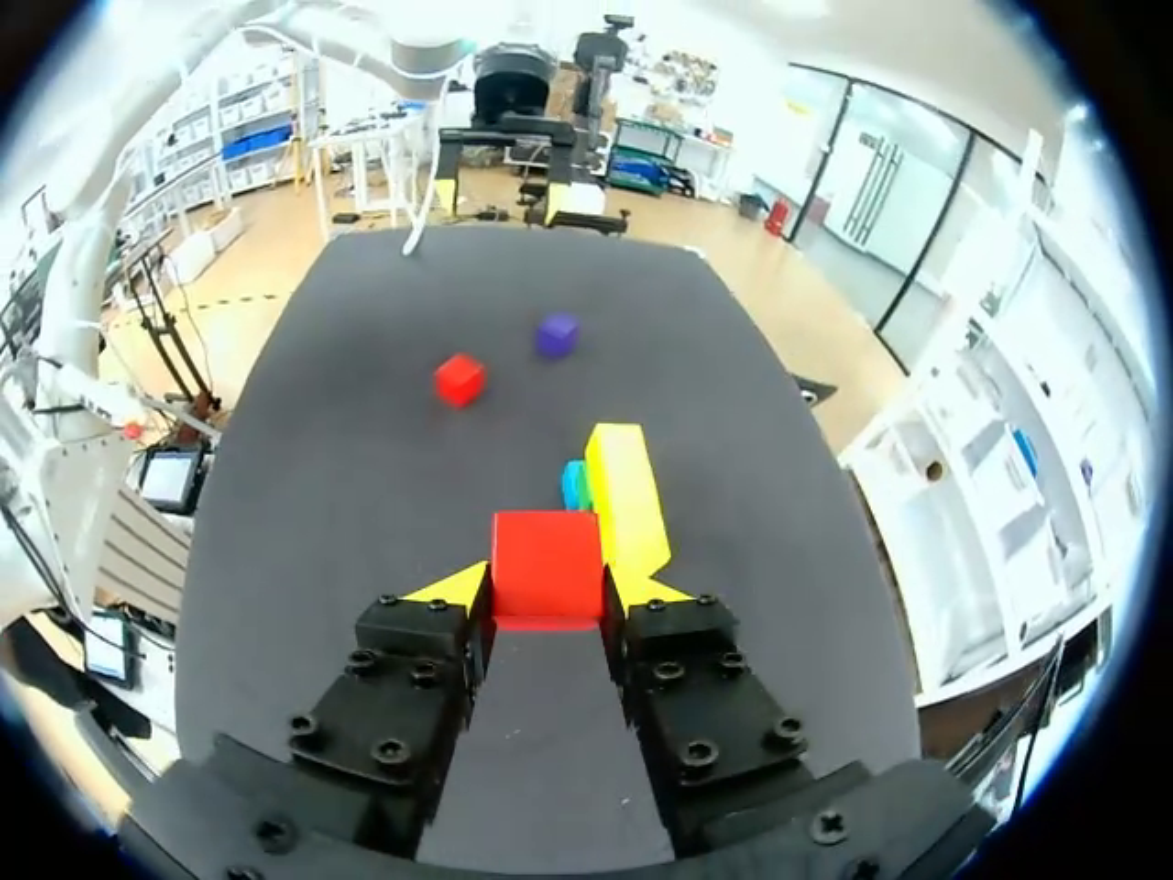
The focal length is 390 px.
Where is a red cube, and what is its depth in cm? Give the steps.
Position in the image: (462, 374)
Edges: (442, 398), (477, 363)
Span in pixels = √((477 − 442)² + (398 − 363)²) = 49 px
Actual span ≈ 4.5 cm
Depth = focal length × actual span / span in pixels = 390 × 4.5 / 49 = 35.8 cm
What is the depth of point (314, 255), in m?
1.87
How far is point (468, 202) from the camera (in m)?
2.52
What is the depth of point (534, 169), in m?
3.00
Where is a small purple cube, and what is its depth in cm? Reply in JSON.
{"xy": [559, 329], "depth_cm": 39.1}
